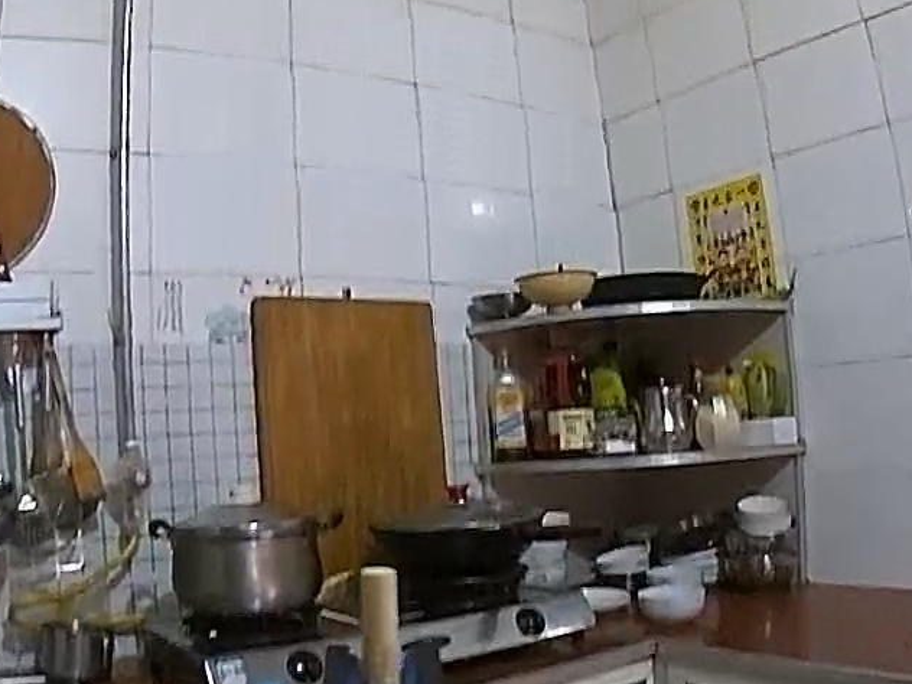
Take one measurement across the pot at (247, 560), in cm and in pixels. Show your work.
True size ≈ 17.2 cm
Edge pixels: (243, 505), (243, 616)
Size in the image = 616 - 505 = 111 px
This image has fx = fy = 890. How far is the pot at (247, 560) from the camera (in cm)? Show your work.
Depth = focal length · true size / size in the image = 890 · 17.2 / 111 = 137.9 cm
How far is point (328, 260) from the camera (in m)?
1.880
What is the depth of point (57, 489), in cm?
150.4
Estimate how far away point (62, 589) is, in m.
1.514
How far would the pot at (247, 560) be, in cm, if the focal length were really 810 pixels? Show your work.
Depth = focal length · true size / size in the image = 810 · 17.2 / 111 = 125.5 cm
